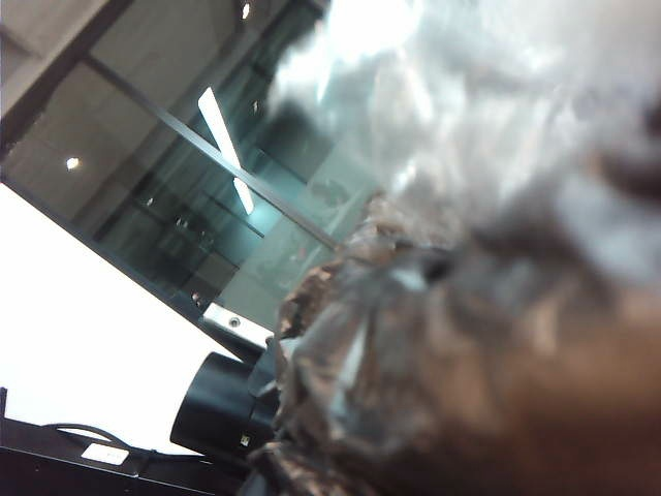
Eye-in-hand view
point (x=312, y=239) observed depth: 2.84 m
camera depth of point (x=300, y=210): 2.82 m
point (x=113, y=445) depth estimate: 0.34 m
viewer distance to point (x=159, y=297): 0.91 m
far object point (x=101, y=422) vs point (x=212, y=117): point (x=212, y=117)
